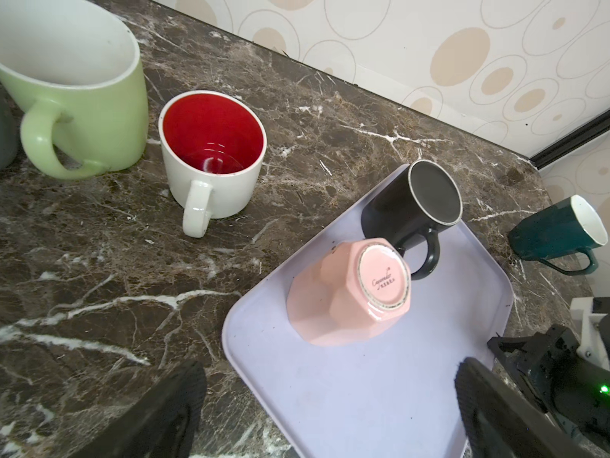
If a line-scan sensor read this frame column by column starting from the right edge, which would it capture first, the handle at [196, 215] or the black mug at [414, 208]?
Options: the black mug | the handle
Answer:
the black mug
If the handle is tapped gently on its right side as the camera sees it, so it shifts a bit, are the pink mug at [349, 298] and the handle further apart or closer together afterwards?
Options: further apart | closer together
Answer:
further apart
To hold on to the black mug at [414, 208] for as long as possible while panning, which way should the camera go, left or right?
Options: right | left
Answer:
right
